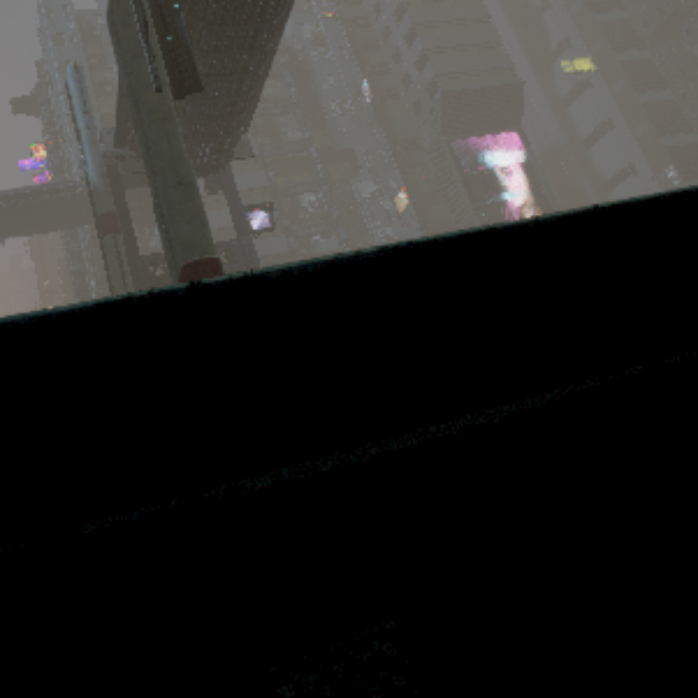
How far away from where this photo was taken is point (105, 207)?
102 feet

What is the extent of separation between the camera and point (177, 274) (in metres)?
16.4

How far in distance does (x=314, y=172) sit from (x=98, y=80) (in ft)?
69.2

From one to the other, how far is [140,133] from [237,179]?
1673 inches

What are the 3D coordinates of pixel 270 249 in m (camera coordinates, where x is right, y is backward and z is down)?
(-6.44, -57.89, -8.22)

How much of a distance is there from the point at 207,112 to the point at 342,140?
42.7 m

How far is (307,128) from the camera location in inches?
2487

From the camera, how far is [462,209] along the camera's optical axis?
68050 millimetres

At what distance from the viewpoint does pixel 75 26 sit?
59469 mm

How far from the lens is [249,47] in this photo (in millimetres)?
22889

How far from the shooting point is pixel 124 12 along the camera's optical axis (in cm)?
1648

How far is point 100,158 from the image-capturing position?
31.8 m

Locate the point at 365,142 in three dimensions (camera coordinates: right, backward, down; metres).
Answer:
(1.33, -67.39, -19.56)

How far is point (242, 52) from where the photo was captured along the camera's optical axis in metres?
22.7

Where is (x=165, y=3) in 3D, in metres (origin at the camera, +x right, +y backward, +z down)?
(-4.73, -17.62, -8.93)
